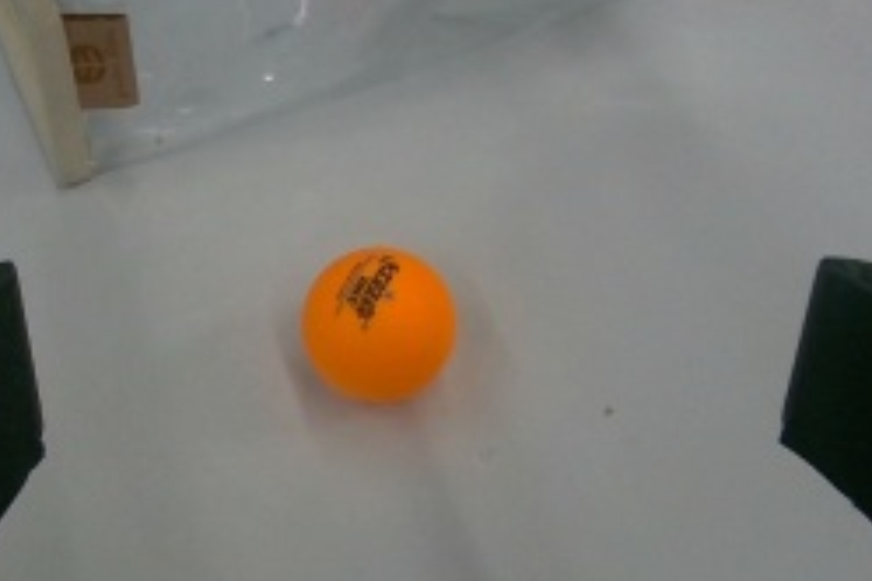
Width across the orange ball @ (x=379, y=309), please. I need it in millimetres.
37 mm

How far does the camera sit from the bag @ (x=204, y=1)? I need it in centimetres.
29.2 cm

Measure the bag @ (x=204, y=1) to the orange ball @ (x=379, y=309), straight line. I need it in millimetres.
173 mm

